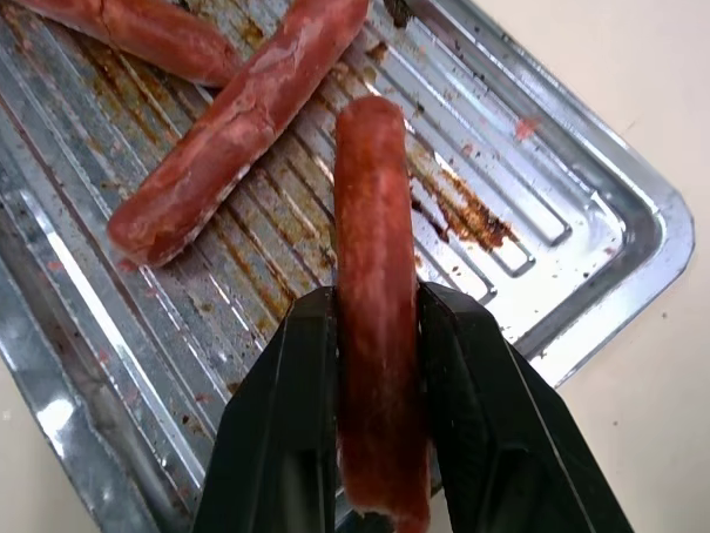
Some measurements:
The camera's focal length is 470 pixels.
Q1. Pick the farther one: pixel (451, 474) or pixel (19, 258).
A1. It's pixel (19, 258).

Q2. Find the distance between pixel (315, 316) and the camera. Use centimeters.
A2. Roughly 8.1cm from the viewpoint.

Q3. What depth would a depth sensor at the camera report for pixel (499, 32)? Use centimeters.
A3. Its depth is about 13.2cm.

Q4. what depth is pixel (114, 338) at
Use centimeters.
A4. That's 11.2cm.

